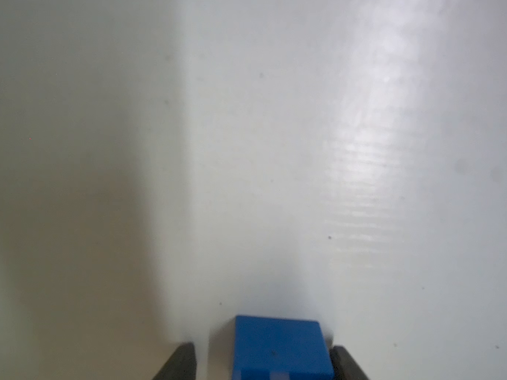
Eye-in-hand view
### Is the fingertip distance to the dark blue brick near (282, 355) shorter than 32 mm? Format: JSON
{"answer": true}

